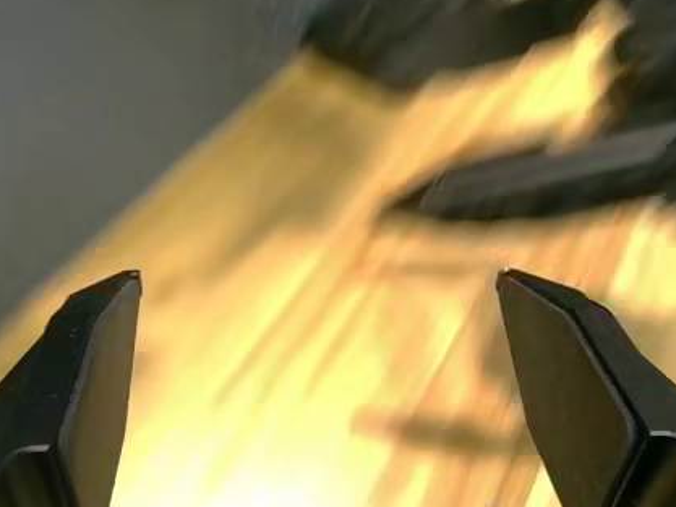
Which object has the greater depth, the spot at (534, 326) or the spot at (159, 340)?
(a) the spot at (159, 340)
(b) the spot at (534, 326)
-> (a) the spot at (159, 340)
Estimate how far from the lens the spot at (104, 370) is.
(a) 10 mm
(b) 46 mm
(c) 98 mm
(d) 22 mm
-> (c) 98 mm
What's the spatial distance between the spot at (365, 211) and the spot at (440, 154)?
(a) 45 mm
(b) 172 mm
(c) 110 mm
(d) 70 mm
-> (d) 70 mm
